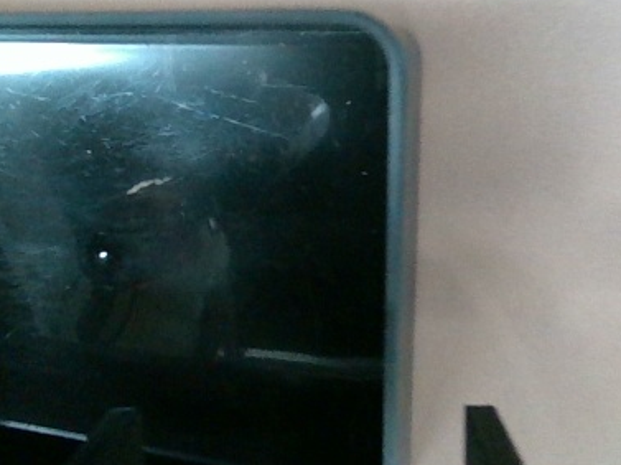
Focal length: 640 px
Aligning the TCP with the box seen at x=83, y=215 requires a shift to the left.
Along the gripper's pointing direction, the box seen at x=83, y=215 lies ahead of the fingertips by 14.1 cm.
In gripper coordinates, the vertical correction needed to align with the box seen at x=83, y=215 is 3.3 cm up.
